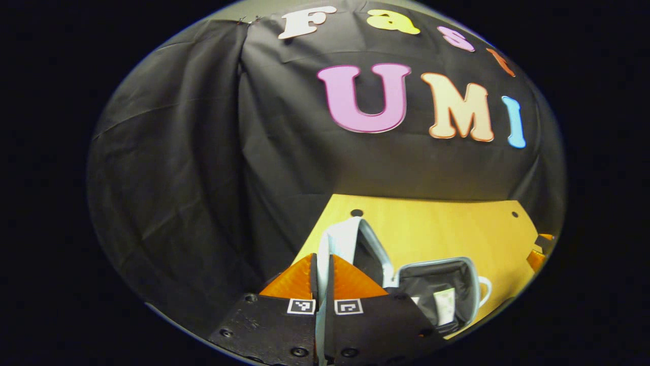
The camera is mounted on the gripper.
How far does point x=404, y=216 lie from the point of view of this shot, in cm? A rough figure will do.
60
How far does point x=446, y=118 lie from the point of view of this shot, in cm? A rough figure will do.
43
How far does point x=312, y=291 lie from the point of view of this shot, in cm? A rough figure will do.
8
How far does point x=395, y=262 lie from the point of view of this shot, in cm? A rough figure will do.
41
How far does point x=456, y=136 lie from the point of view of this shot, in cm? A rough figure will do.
45
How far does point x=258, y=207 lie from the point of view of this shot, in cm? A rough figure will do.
81
